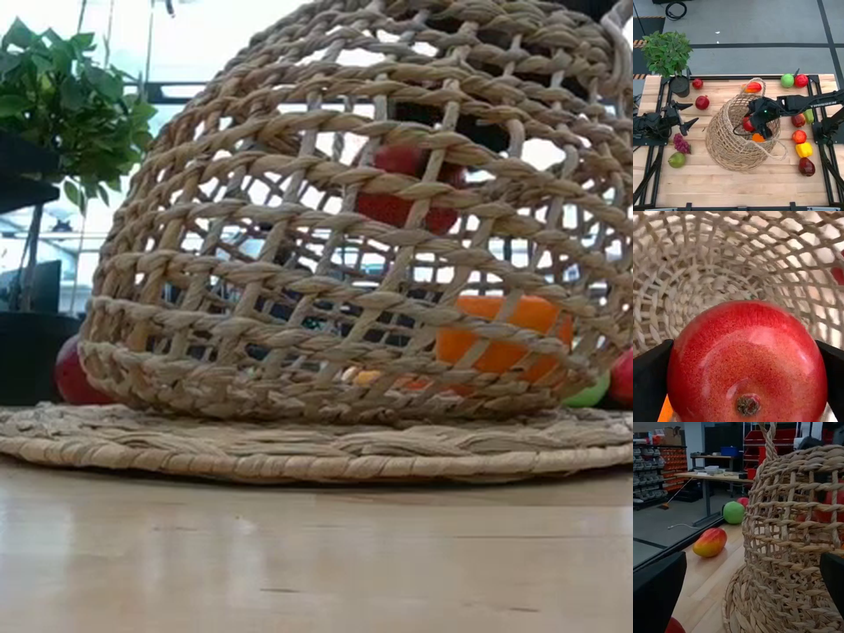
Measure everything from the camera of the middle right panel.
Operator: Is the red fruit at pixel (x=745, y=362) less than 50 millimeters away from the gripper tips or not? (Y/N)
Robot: Y
